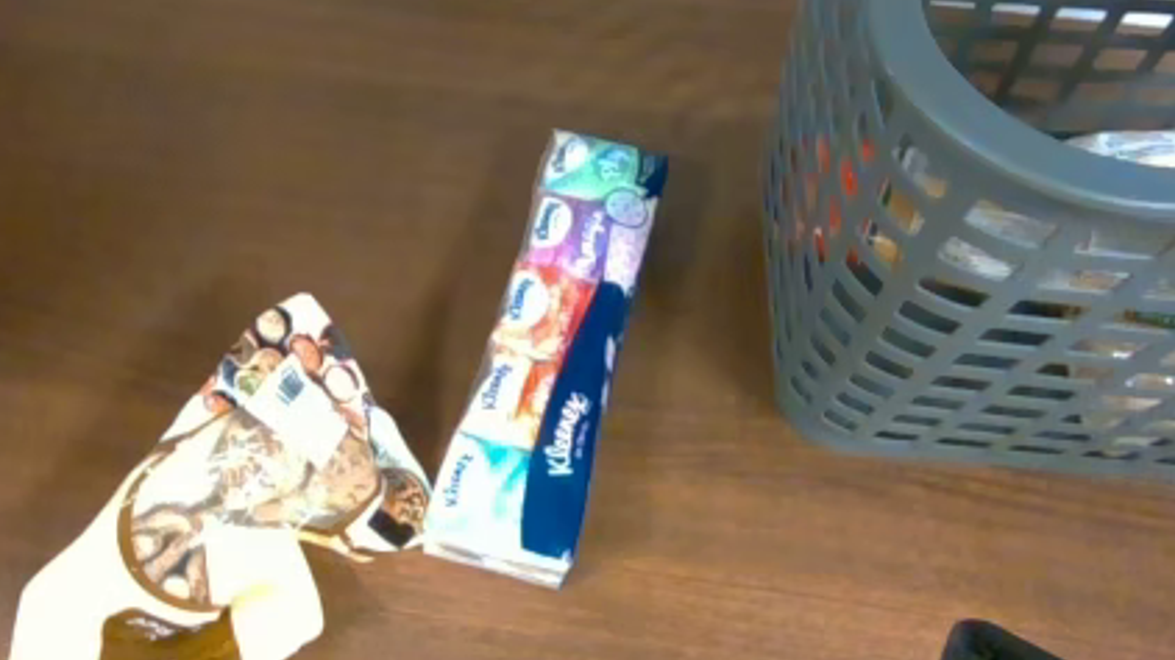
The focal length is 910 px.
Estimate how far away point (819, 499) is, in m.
0.497
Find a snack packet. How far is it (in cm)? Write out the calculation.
Pixel: (168, 608)
Opposite edges: (134, 468), (320, 628)
Size in pixels = sqrt((320 - 134)**2 + (628 - 468)**2) = 245 px
Real size ~ 11.7 cm
Depth = focal length * real size / size in pixels = 910 * 11.7 / 245 = 43.5 cm
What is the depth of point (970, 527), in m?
0.489
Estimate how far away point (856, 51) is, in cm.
34.1
